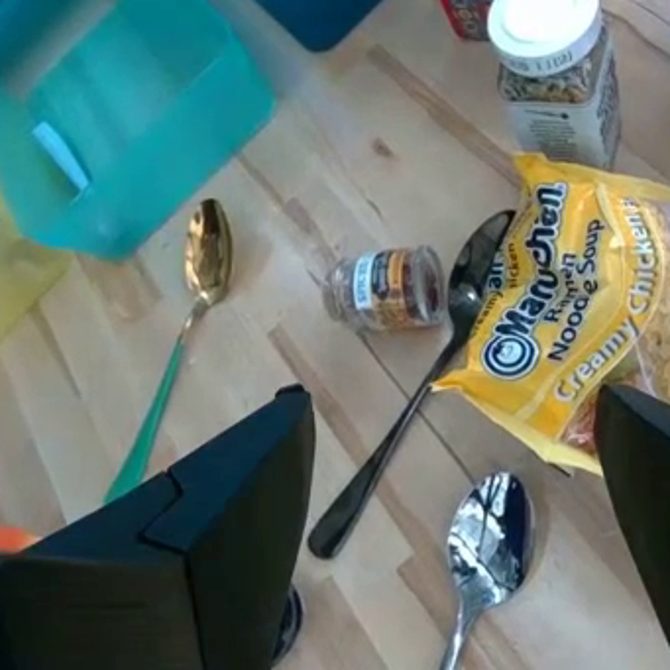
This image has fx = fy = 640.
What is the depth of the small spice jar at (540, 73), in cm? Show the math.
Real span ≈ 4.9 cm
Opposite edges: (499, 81), (613, 60)
Span in the image = √((613 − 499)² + (81 − 60)²) = 116 px
Depth = focal length × real span / span in the image = 640 × 4.9 / 116 = 27.0 cm
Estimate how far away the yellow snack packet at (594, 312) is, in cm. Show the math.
Real span ≈ 13.0 cm
Opposite edges: (543, 457), (642, 179)
Span in the image = √((642 − 543)² + (457 − 179)²) = 295 px
Depth = focal length × real span / span in the image = 640 × 13.0 / 295 = 28.2 cm
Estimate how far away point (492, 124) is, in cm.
37.3
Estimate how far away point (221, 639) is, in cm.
6.7
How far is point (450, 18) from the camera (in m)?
0.381
